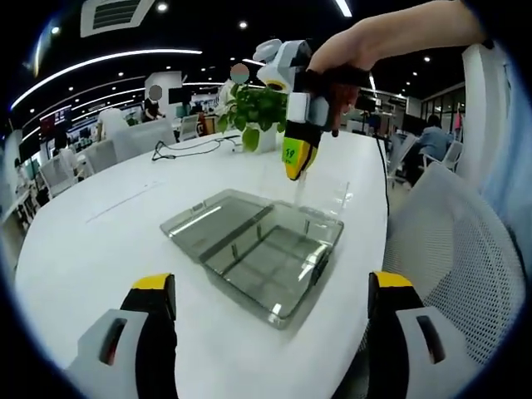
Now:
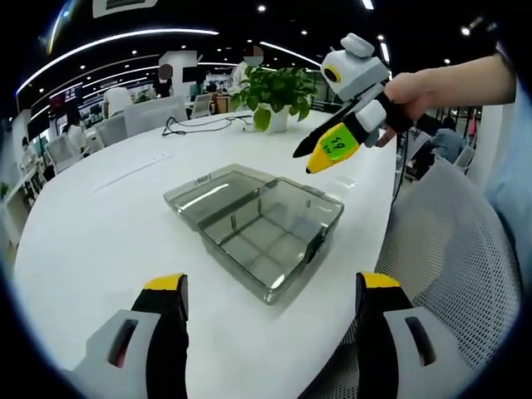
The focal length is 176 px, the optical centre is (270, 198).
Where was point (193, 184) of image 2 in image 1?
[189, 213]
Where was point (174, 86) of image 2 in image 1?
[160, 109]
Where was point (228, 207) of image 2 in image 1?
[228, 236]
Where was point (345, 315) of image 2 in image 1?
[356, 330]
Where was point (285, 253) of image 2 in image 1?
[289, 277]
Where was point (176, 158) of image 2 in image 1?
[168, 184]
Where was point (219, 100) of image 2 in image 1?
[206, 121]
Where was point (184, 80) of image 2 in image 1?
[170, 101]
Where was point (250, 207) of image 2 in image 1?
[250, 233]
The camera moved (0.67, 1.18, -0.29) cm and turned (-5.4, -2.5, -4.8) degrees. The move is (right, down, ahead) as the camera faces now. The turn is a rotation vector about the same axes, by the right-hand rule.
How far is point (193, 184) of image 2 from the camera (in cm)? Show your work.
Match in image 1: (189, 213)
Lens distortion: too large to triangulate
Estimated depth: about 28.5 cm
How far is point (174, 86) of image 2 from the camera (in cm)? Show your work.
Match in image 1: (160, 109)
Lens distortion: too large to triangulate
Estimated depth: about 304.8 cm
